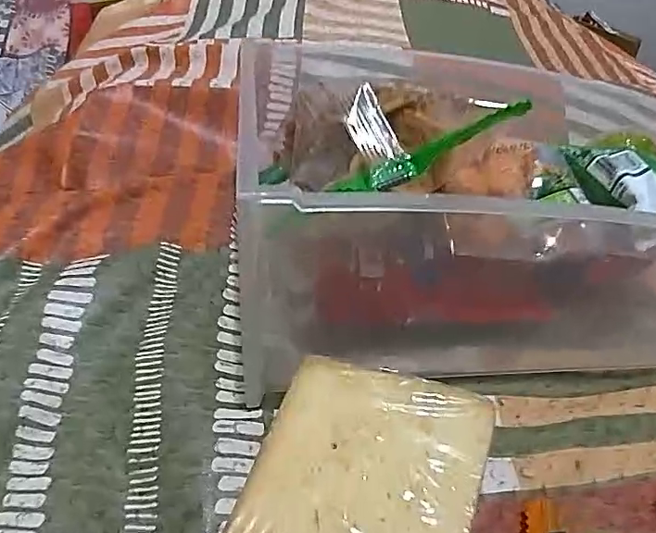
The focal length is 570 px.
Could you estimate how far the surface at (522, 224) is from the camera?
14.9cm
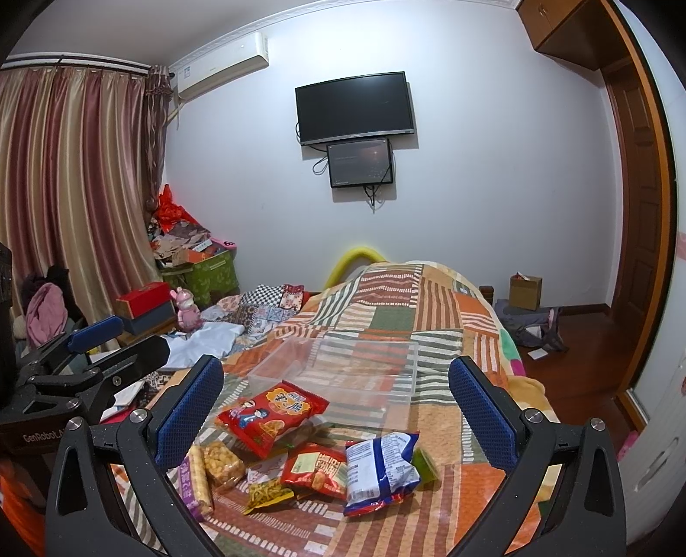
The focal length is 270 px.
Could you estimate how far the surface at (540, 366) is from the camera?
115.5cm
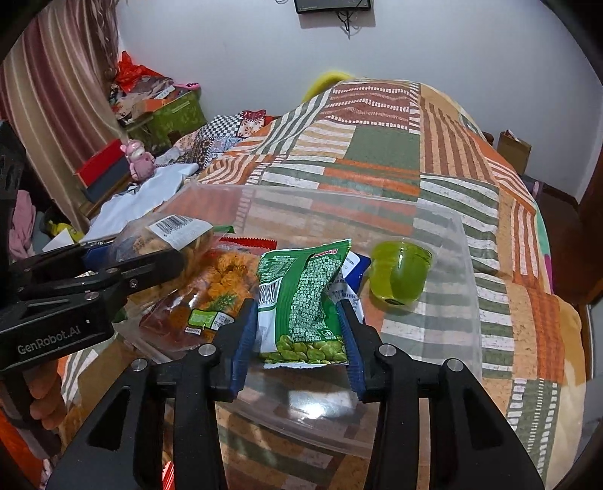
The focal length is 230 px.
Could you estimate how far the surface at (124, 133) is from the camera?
117.1cm
